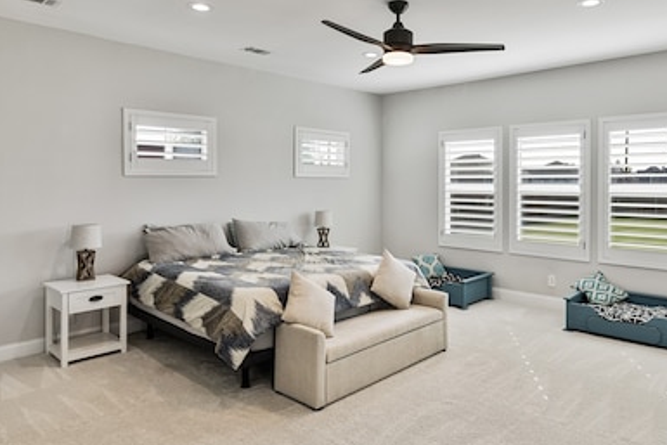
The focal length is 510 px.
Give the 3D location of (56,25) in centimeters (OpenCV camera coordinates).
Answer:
(-230, -167, 437)

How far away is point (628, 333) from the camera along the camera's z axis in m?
4.37

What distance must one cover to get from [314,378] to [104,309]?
2340mm

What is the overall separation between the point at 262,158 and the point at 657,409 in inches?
176

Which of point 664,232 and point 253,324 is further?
point 664,232

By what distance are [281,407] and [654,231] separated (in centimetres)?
384

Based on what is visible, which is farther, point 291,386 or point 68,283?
point 68,283

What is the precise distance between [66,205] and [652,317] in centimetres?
524

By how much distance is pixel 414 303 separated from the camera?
435cm

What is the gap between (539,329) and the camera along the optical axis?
4.80 m

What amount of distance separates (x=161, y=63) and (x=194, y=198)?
1.39 meters

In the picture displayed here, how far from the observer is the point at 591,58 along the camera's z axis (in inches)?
190

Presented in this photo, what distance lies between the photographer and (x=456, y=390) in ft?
11.6

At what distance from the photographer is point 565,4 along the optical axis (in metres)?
3.38

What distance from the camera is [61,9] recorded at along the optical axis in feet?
13.0

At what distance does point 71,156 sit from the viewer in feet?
15.2

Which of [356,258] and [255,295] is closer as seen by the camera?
[255,295]

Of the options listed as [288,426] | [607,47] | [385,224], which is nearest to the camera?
[288,426]

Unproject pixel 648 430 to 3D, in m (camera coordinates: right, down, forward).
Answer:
(1.86, 1.22, 2.88)

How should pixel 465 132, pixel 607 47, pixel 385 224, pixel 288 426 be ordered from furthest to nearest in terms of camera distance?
pixel 385 224 > pixel 465 132 > pixel 607 47 > pixel 288 426

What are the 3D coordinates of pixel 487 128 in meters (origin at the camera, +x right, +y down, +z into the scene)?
(1.89, -1.14, 5.93)

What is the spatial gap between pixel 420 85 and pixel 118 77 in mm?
3533

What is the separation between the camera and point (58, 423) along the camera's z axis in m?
3.29
